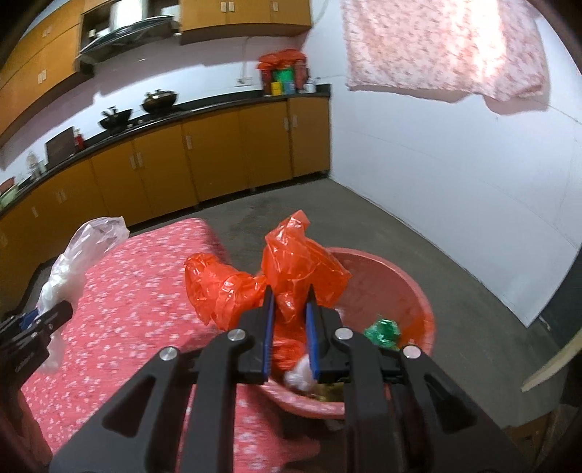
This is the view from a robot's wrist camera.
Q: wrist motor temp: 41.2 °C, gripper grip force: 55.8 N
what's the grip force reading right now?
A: 55.8 N
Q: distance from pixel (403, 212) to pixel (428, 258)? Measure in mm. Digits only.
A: 371
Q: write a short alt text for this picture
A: A robot gripper holds a crumpled orange plastic bag over a round red tub in a kitchen.
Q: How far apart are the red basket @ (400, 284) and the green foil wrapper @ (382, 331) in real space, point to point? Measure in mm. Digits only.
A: 82
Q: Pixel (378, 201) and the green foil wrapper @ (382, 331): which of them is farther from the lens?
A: pixel (378, 201)
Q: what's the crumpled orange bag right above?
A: the round red tub on the floor
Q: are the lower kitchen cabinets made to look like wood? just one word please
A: yes
